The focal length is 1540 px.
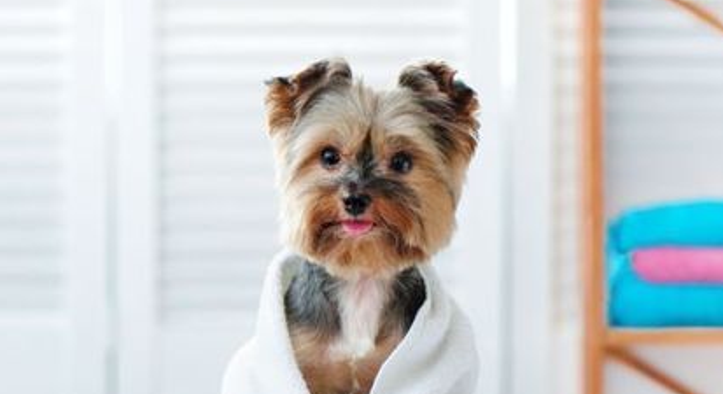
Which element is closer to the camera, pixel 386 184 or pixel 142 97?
pixel 386 184

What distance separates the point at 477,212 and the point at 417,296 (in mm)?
516

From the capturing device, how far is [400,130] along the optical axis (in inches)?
70.2

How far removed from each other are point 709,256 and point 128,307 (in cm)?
87

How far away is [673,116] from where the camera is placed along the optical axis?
2384 millimetres

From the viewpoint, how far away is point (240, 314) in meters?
2.38

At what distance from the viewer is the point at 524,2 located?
235cm

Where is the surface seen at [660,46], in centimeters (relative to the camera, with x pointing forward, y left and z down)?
(238, -46, -23)

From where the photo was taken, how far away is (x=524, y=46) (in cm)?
235

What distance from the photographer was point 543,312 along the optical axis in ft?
7.75

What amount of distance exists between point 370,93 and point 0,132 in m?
0.81

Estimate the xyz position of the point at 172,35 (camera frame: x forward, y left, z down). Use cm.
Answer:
(237, 29, -25)

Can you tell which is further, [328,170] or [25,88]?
[25,88]

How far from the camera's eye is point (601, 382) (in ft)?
7.19

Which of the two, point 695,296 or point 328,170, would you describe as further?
point 695,296

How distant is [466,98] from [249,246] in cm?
65

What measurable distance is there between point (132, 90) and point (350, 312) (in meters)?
0.71

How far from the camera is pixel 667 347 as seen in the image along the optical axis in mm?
2402

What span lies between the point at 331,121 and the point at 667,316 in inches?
24.6

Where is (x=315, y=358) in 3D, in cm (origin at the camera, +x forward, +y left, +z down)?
(181, 5, 19)

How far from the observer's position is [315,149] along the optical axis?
1.79m
